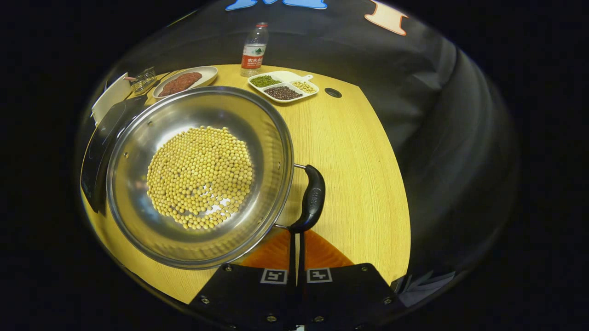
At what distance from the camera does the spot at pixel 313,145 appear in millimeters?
about 247 millimeters
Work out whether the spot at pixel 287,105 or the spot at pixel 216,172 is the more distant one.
the spot at pixel 287,105
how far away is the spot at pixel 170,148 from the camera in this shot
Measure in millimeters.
about 170 millimeters
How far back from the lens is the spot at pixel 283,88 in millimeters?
about 308 millimeters
